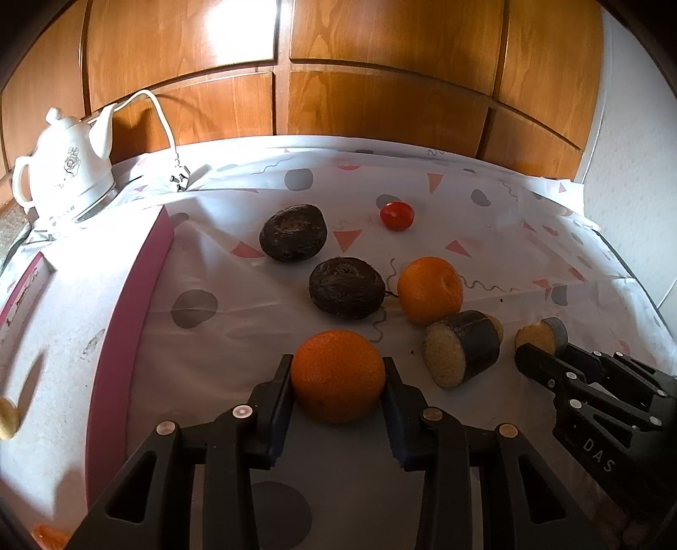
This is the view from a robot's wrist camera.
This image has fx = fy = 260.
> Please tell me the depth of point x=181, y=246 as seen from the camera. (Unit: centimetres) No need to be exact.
About 18 centimetres.
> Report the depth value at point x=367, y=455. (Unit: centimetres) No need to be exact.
About 9 centimetres.
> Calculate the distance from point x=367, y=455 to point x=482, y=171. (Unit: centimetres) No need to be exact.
About 49 centimetres.
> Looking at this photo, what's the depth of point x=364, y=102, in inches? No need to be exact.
About 13 inches.
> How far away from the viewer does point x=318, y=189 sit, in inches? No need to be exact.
About 10 inches.
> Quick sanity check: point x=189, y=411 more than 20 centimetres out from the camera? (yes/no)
No.
